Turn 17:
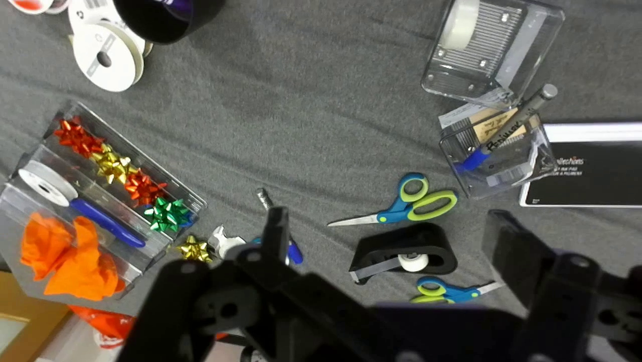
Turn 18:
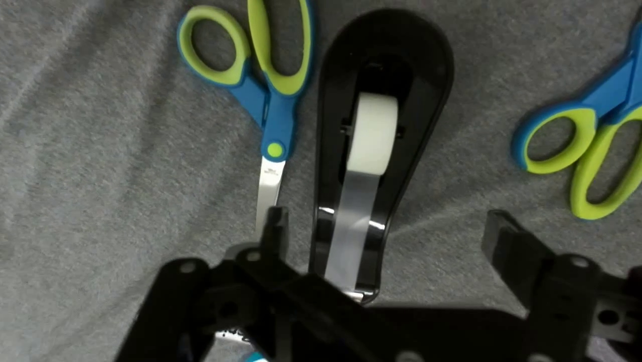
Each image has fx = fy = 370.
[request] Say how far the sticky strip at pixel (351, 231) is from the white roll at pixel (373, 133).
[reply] 6.2 cm
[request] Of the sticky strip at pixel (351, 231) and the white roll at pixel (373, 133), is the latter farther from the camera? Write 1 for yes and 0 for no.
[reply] 0
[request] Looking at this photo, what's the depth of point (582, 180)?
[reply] 24.6 cm
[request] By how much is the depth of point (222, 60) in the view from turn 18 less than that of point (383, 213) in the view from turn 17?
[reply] 34.5 cm
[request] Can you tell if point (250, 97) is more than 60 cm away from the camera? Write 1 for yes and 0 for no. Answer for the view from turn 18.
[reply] 0
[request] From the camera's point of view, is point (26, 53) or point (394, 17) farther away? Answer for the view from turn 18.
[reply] Point (26, 53)
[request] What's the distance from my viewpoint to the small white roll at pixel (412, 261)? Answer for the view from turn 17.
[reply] 55.4 cm
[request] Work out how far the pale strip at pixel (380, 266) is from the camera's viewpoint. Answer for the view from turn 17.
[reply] 58.0 cm
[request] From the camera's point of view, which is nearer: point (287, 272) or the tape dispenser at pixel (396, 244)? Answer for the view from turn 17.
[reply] Point (287, 272)
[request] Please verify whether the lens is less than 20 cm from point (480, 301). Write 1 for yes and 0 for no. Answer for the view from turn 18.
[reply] 0
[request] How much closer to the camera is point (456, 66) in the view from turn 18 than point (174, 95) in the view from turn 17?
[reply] 30.0 cm
